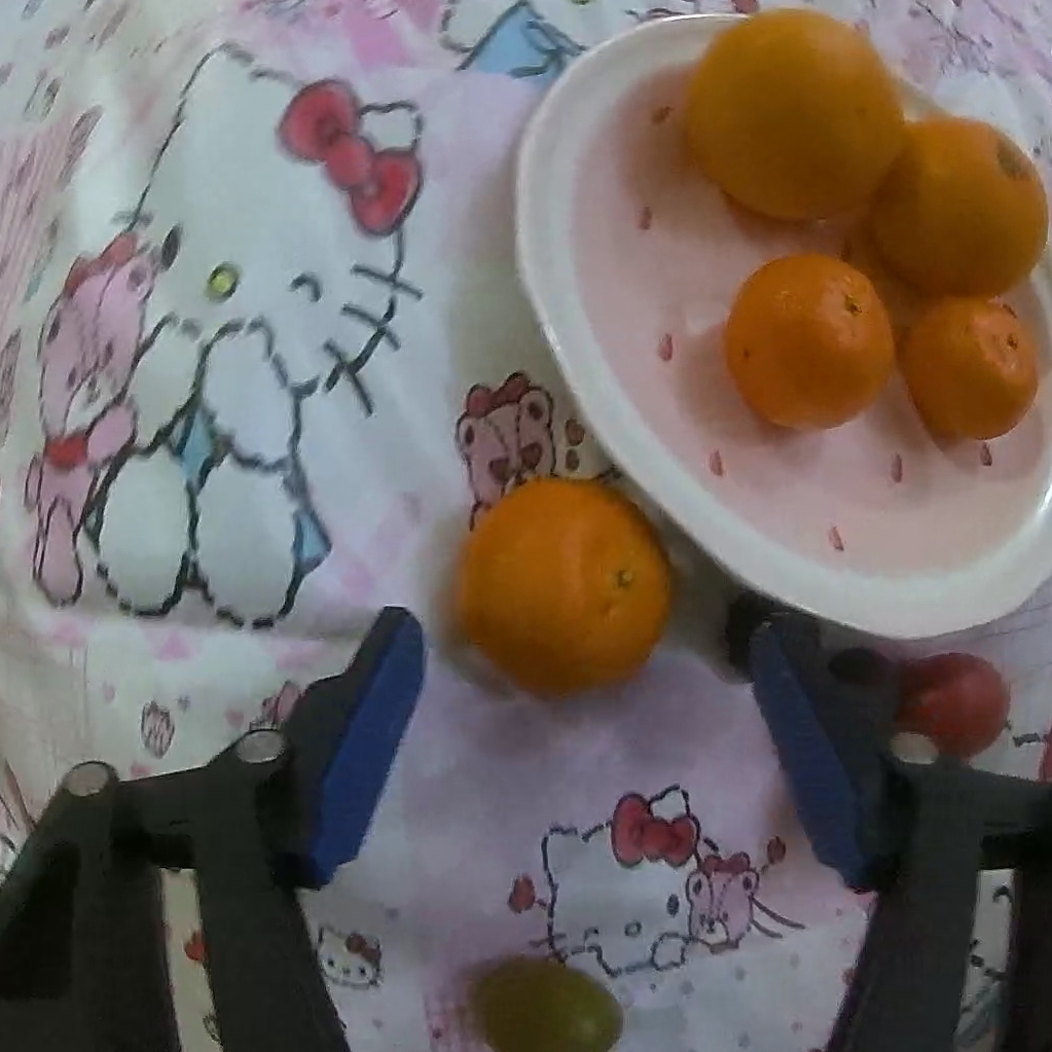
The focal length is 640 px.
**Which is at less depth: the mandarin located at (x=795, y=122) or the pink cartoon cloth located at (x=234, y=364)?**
The pink cartoon cloth.

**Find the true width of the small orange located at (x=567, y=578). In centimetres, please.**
4.2 centimetres.

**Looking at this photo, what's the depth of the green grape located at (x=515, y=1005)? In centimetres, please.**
9.8 centimetres.

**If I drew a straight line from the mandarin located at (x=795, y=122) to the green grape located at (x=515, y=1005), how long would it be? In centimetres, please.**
21.5 centimetres.

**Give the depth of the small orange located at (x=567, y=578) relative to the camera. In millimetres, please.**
113 millimetres.

